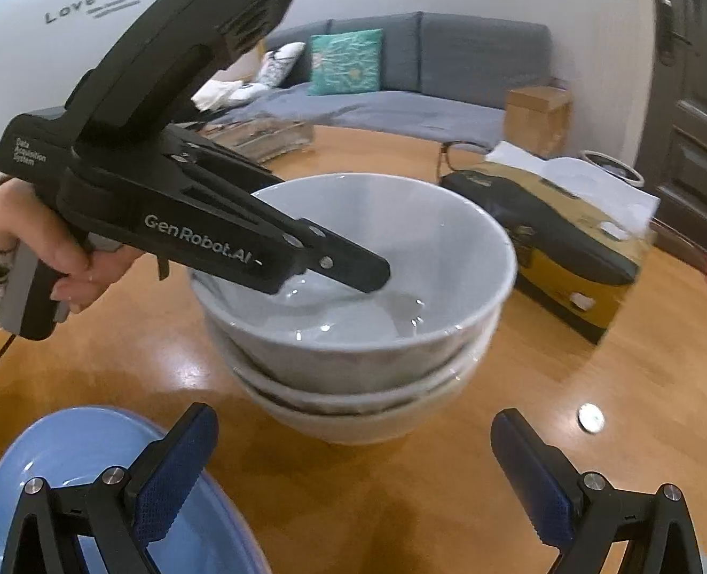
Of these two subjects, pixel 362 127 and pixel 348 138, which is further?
pixel 362 127

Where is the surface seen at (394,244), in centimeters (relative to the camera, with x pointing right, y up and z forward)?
(2.2, 2.2, 17.1)

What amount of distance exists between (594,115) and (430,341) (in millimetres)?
1584

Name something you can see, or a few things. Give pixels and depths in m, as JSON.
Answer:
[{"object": "small coin", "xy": [591, 417], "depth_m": 0.141}, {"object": "blue plate", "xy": [85, 448], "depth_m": 0.118}]

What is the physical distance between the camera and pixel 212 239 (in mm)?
96

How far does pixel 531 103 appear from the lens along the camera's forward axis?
0.654 m

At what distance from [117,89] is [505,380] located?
22.4 centimetres

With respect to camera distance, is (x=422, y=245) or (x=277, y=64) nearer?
(x=422, y=245)

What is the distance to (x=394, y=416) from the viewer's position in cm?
9.8

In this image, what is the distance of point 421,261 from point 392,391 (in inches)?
3.41

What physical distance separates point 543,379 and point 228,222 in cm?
18.3

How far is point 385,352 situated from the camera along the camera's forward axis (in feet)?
0.262

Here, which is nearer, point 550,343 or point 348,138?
point 550,343

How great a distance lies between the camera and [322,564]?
0.105 m

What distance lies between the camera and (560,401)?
6.05 inches

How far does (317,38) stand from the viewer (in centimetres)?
137.3

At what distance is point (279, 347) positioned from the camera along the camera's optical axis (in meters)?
0.081

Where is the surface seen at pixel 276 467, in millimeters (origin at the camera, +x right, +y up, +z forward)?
(-39, -89, 143)
